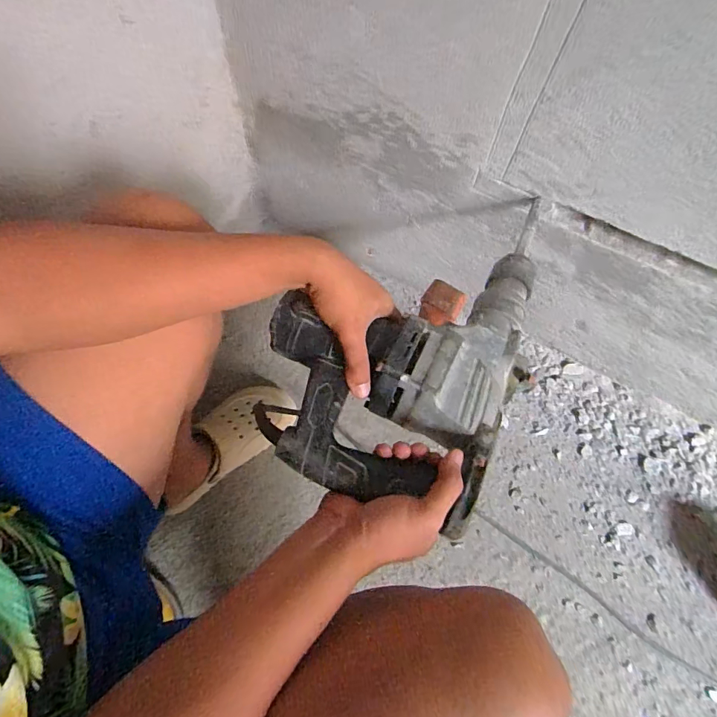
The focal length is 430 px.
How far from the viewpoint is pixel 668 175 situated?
485 millimetres

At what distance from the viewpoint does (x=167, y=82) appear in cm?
58.2

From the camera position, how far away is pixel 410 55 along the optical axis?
20.59 inches

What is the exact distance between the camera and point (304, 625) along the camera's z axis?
0.304m

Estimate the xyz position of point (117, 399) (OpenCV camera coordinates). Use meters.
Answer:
(-0.219, 0.038, 0.393)

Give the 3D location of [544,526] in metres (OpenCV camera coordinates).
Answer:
(0.309, 0.280, 0.718)

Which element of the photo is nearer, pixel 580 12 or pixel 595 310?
pixel 580 12

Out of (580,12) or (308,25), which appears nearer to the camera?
(580,12)

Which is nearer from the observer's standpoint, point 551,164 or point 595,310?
point 551,164

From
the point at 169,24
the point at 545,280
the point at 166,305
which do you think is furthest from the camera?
the point at 545,280

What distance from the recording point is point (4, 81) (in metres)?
0.411

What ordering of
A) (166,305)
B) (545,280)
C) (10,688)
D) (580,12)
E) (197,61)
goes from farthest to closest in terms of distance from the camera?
(545,280) → (197,61) → (580,12) → (166,305) → (10,688)

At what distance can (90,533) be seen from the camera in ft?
1.279

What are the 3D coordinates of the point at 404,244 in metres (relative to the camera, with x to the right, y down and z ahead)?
(0.086, -0.214, 0.809)

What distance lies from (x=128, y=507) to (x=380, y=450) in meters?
0.255

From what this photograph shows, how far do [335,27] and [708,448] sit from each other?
885 millimetres

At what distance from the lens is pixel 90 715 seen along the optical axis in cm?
27.1

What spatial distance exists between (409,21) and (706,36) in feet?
0.958

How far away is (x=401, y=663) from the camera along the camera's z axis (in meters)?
0.304

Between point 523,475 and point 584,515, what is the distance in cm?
11.4

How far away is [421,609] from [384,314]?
10.13 inches

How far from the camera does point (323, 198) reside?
0.828m

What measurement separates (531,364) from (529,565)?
1.149 feet
